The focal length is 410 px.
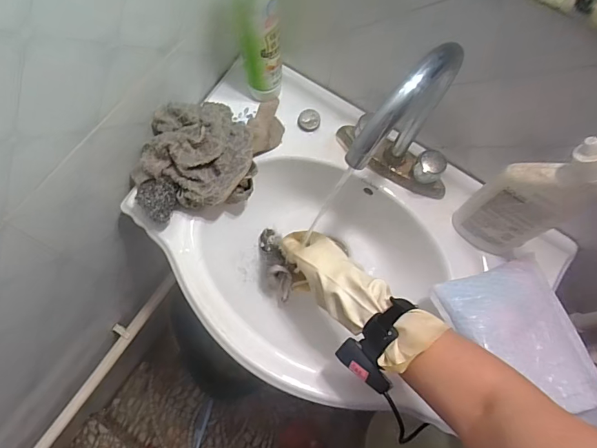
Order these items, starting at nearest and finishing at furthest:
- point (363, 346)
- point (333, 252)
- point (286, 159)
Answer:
point (363, 346), point (333, 252), point (286, 159)

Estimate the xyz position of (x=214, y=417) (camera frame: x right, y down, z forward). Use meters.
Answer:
(-0.247, 0.570, 1.172)

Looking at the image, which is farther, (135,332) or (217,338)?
(135,332)

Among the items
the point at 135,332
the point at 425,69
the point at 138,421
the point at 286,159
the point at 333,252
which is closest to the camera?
the point at 425,69

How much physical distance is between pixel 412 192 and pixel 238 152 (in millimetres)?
269

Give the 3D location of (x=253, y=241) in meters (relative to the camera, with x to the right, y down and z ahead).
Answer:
(-0.075, 0.030, 0.685)

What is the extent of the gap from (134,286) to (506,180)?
0.729 m

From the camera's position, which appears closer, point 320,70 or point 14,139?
point 14,139

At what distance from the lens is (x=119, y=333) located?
890 mm

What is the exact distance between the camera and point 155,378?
3.906 ft

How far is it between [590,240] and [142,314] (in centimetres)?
85.7

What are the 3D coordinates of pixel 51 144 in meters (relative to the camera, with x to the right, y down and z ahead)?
(-0.273, -0.087, 0.455)

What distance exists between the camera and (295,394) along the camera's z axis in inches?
21.22

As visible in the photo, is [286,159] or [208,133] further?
[286,159]

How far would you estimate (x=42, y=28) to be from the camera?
0.377m

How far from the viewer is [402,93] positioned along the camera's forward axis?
37.5 centimetres

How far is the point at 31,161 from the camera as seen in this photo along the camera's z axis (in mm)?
444

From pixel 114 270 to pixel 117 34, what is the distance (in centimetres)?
44.3

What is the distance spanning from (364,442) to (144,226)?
0.883 metres

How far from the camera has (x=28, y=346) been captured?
655 millimetres

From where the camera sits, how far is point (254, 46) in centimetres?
56.5

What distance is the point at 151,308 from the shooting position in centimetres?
90.8

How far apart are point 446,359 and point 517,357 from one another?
19.7 cm
